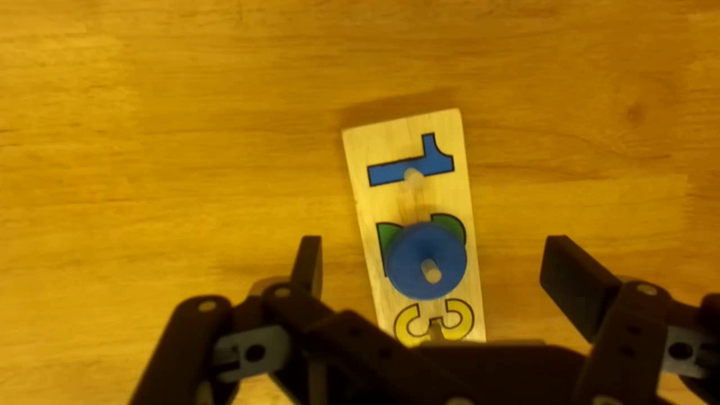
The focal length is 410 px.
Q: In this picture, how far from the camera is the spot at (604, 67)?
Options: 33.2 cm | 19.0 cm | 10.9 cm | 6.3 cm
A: 19.0 cm
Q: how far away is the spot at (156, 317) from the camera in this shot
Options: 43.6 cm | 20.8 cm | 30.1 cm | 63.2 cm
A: 20.8 cm
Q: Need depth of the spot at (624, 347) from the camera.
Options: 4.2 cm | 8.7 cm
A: 8.7 cm
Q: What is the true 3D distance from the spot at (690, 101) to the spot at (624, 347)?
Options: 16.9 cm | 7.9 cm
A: 16.9 cm
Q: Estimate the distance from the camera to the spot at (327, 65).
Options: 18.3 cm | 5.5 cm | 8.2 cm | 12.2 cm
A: 18.3 cm
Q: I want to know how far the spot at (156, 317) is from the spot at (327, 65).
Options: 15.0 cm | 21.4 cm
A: 15.0 cm
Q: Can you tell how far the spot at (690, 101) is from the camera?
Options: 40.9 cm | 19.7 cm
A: 19.7 cm
